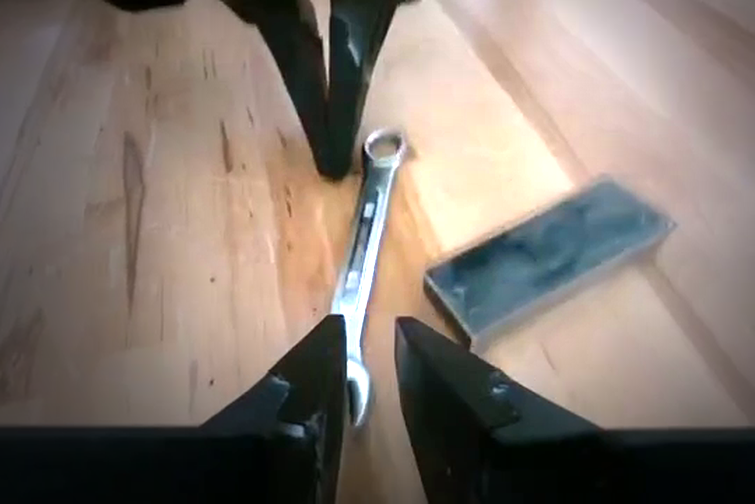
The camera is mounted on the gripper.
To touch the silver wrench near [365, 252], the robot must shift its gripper 0 centimetres to the left, 1 centimetre up and 4 centimetres forward.
